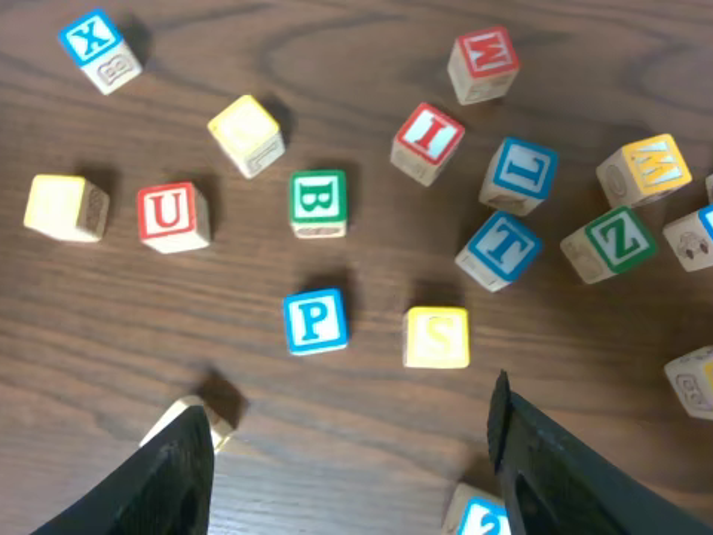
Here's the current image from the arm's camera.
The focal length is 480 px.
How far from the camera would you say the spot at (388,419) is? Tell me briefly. Approximately 10.5 inches.
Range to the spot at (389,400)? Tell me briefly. 10.6 inches, roughly.
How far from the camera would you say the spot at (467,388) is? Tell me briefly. That's 10.7 inches.
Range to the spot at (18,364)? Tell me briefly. Maybe 10.6 inches.
